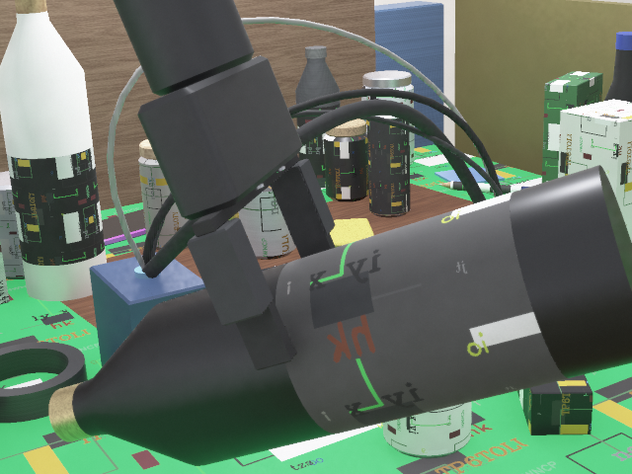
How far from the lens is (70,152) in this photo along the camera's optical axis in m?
1.003

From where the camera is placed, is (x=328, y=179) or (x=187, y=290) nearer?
(x=187, y=290)

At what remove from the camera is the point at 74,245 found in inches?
40.54

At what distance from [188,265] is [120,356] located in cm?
63.2

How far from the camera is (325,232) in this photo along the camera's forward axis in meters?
0.524

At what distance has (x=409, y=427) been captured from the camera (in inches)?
28.05

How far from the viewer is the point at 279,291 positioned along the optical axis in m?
0.464

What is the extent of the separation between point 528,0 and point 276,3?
411 mm

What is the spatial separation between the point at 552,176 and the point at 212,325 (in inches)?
32.05

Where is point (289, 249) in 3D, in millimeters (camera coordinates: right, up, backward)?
(-30, -14, -1139)

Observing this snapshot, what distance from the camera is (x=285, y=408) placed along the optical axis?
0.458 metres

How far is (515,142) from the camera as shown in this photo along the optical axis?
1.535 meters

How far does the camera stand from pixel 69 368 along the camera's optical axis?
32.81 inches

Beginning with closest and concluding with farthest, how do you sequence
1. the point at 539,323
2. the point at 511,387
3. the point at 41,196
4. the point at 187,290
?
1. the point at 539,323
2. the point at 511,387
3. the point at 187,290
4. the point at 41,196

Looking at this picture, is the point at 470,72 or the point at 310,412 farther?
the point at 470,72

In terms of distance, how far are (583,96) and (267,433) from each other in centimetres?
82.4

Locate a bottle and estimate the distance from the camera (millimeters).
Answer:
(50,158), 995 millimeters

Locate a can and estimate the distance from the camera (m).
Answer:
(388, 169), 1.242 m

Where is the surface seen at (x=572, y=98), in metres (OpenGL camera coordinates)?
(0.301, 0.163, -1.161)
